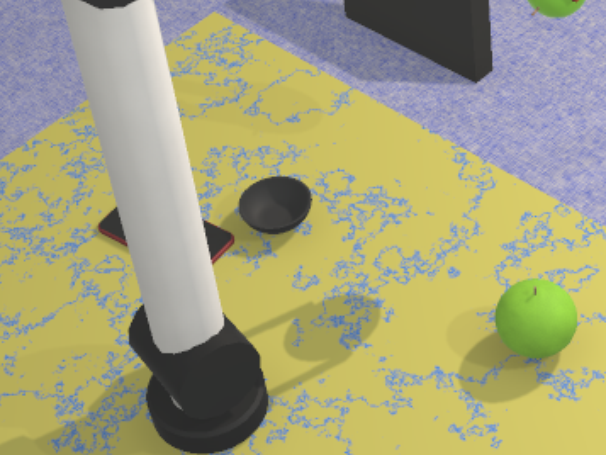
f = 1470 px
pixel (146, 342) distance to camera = 1.44 metres.
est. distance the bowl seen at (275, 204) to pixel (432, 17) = 1.19 metres.
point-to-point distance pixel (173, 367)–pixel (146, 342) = 0.05 metres.
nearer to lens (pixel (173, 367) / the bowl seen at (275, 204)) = Pixel (173, 367).
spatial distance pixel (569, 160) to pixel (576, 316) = 1.21 metres.
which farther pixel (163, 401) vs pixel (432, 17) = Pixel (432, 17).
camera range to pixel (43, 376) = 1.58 metres.
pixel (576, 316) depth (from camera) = 1.49 metres.
